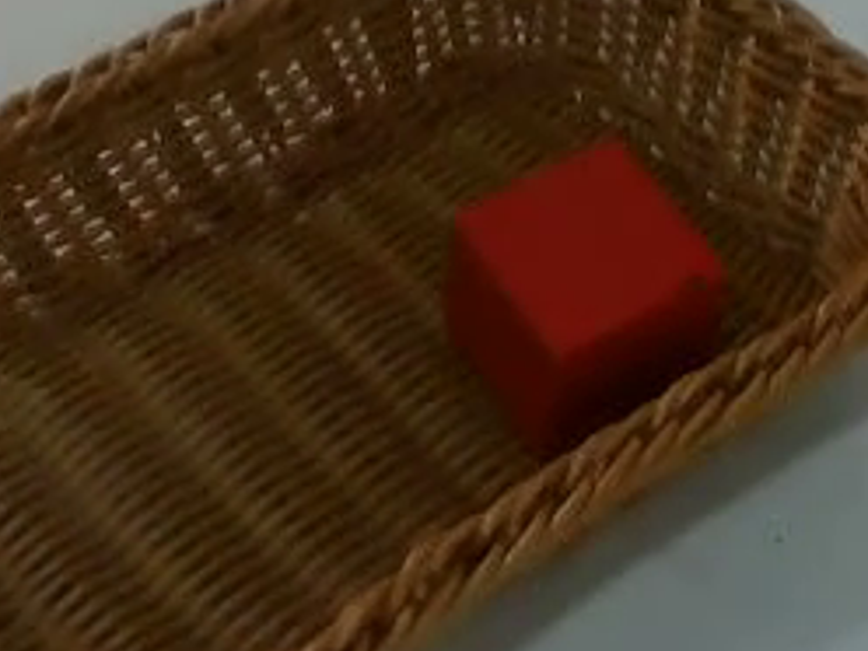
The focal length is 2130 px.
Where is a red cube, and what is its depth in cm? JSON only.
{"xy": [586, 285], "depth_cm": 50.7}
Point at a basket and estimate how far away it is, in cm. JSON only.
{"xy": [78, 411], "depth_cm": 54.5}
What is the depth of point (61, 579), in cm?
51.0
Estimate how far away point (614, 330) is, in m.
0.50
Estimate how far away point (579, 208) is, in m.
0.52
